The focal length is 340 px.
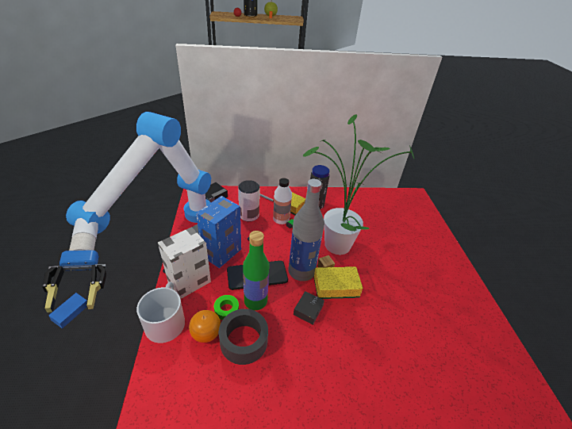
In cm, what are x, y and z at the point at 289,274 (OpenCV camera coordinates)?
(0.8, 16.7, 92.8)

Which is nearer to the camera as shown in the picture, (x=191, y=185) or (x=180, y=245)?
(x=180, y=245)

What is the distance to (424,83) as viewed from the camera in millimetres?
1237

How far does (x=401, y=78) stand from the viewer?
3.996 feet

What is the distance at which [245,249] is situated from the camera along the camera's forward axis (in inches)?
38.90

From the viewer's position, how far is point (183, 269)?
79.2cm

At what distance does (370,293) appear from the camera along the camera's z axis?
898 mm

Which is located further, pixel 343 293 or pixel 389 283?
pixel 389 283

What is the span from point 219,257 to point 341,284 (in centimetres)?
33.0

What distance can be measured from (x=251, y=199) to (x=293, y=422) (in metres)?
0.587

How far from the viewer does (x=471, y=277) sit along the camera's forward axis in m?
0.964

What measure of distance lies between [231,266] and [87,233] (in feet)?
1.198

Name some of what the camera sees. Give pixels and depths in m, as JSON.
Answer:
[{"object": "mug", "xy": [161, 310], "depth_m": 0.814}, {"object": "box", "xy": [309, 308], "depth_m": 0.821}, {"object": "block", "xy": [68, 310], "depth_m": 0.693}]

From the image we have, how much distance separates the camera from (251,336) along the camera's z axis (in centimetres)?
78.4

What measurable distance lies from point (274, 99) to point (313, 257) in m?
0.666

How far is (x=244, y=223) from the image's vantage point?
3.520ft

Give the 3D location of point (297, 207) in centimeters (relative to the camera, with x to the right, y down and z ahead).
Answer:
(3.6, -2.3, 109.5)

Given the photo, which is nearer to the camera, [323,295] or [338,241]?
[323,295]
